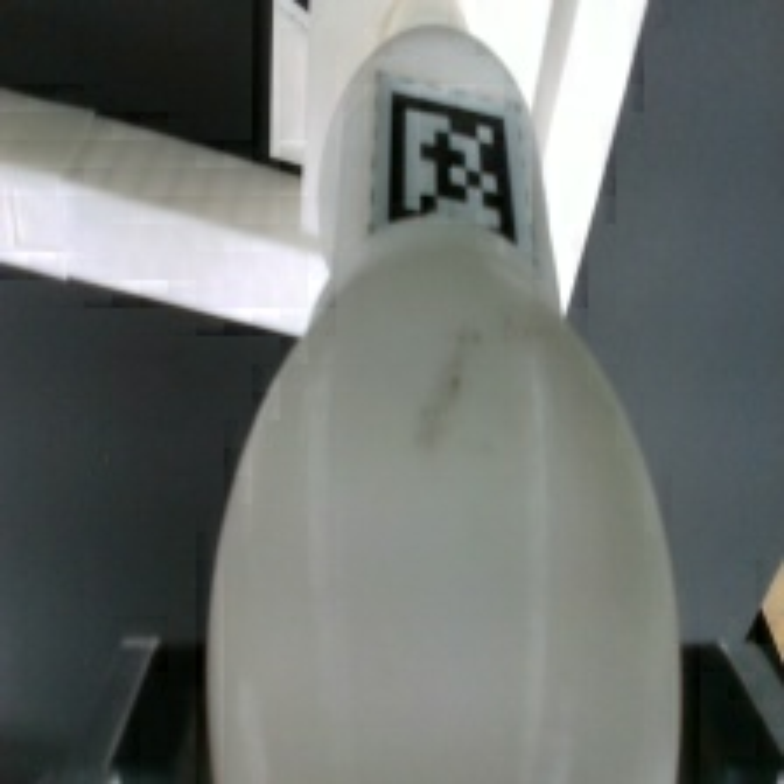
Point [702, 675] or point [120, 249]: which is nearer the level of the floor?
Point [120, 249]
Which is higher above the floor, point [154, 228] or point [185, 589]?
Point [154, 228]
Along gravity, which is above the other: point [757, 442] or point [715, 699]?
Point [715, 699]
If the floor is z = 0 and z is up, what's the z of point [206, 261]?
2.6 centimetres
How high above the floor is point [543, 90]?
2.6 centimetres
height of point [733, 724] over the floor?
15.2 centimetres
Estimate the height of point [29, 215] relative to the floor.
2.6 centimetres
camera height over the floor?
19.3 centimetres
